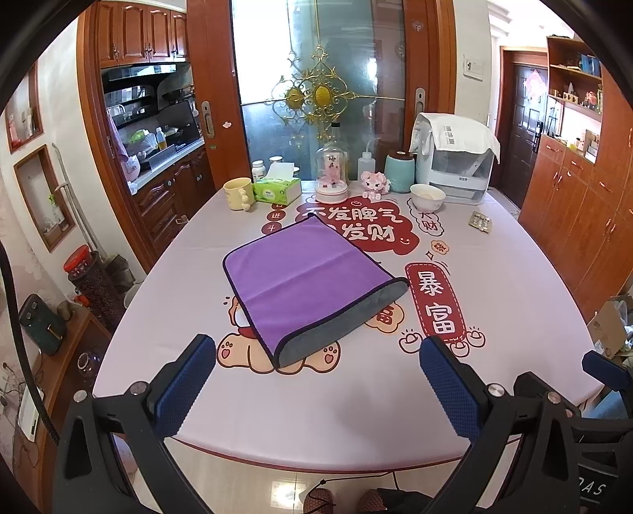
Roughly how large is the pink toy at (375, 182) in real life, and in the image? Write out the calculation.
True size ~ 9.4 cm
Edge pixels: (375, 172), (375, 201)
Apparent size = 201 - 172 = 29 px
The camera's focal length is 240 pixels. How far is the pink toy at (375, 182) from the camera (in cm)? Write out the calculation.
Depth = focal length * true size / apparent size = 240 * 9.4 / 29 = 77.8 cm
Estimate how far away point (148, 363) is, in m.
0.36
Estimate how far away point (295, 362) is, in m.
0.37
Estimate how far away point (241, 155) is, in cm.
86.2
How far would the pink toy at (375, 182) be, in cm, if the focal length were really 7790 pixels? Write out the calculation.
Depth = focal length * true size / apparent size = 7790 * 9.4 / 29 = 2525.0 cm
